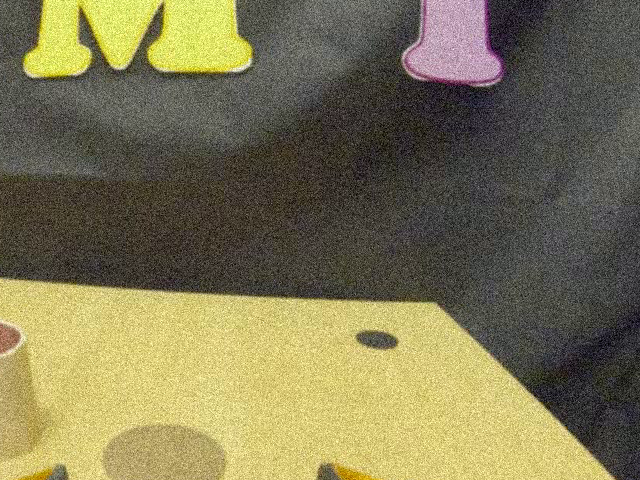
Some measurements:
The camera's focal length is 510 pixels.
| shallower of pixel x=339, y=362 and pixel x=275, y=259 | pixel x=339, y=362 |
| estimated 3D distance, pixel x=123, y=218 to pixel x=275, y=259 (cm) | 22.0 |
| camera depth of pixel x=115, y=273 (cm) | 65.7 |
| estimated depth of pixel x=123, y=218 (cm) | 63.7 |
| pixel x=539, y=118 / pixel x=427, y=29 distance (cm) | 20.4 |
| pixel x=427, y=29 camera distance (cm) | 59.7 |
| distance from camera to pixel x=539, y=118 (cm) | 62.5 |
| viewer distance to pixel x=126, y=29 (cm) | 60.5 |
